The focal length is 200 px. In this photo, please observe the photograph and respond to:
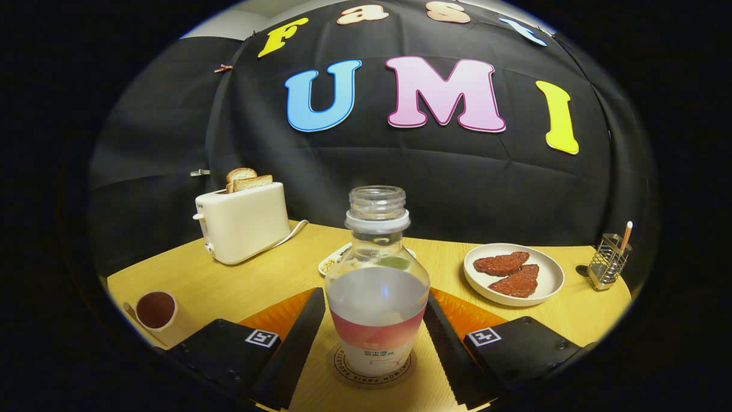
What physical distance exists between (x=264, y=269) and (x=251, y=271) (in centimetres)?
3.0

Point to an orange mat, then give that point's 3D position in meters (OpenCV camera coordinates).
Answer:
(467, 314), at (0.059, 0.074, 0.088)

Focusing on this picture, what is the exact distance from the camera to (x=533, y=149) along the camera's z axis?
382 mm

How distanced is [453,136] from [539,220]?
1.279 feet

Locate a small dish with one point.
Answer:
(335,259)

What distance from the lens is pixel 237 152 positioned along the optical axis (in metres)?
0.747

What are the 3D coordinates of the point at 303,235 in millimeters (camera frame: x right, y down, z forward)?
(-168, 90, 507)

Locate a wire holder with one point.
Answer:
(608,261)

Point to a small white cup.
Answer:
[156,309]

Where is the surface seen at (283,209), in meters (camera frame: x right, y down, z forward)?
(-0.205, 0.008, 0.462)

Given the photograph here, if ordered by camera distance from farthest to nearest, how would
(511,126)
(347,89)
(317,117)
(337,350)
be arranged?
(317,117) > (347,89) > (511,126) > (337,350)

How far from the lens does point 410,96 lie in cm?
46.7

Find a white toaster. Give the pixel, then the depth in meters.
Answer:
(243, 221), 0.350 meters

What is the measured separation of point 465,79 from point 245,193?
65.4cm

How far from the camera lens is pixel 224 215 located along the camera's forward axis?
1.023 ft

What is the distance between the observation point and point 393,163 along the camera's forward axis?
0.536 m

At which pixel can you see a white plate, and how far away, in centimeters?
[515, 274], 23.1 centimeters

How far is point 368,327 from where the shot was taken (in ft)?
0.282

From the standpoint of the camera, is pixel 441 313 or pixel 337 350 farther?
pixel 337 350

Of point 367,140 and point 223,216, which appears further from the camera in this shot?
point 367,140

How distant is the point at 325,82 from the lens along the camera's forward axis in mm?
534

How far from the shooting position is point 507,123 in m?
0.393
